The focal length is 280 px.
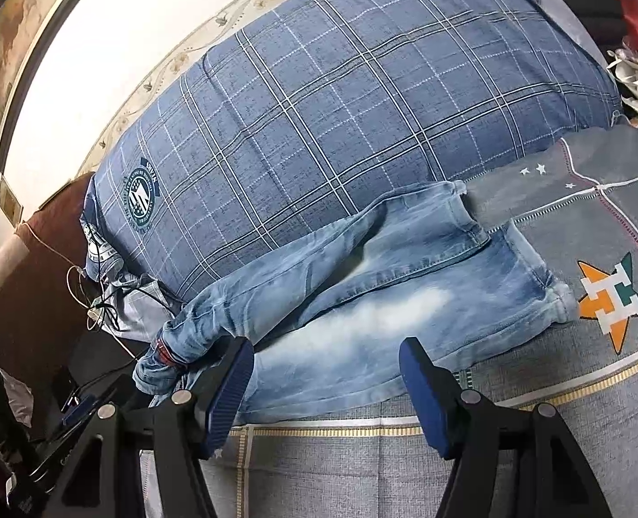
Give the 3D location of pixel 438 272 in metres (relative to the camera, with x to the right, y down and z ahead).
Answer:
(0.129, 0.014, 0.280)

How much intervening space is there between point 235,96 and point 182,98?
0.419 feet

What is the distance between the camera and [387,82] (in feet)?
1.177

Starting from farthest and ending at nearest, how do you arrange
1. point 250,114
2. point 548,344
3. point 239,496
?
point 250,114 > point 239,496 > point 548,344

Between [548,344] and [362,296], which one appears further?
[362,296]

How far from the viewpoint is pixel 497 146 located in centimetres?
34.9

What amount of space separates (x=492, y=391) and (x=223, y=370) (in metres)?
0.188

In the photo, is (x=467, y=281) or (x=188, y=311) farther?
(x=188, y=311)

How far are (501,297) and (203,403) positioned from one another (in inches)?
9.39

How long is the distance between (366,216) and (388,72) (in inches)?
9.51

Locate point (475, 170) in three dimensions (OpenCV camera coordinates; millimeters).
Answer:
(245, -142, 376)

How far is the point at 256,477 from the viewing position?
220mm

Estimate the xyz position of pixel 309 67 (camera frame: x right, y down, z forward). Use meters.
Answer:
(-0.019, -0.312, 0.377)

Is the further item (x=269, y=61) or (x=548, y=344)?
(x=269, y=61)

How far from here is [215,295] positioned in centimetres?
37.5

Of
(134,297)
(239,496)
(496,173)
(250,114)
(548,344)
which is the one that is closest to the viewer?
(548,344)

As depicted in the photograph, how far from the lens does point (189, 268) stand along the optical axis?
0.554 metres

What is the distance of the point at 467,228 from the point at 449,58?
29.5cm

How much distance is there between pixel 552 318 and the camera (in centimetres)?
15.1

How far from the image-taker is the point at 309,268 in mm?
339

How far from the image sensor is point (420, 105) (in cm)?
35.9

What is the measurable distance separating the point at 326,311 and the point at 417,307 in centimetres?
12.0

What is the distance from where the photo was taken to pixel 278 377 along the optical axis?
0.978 ft
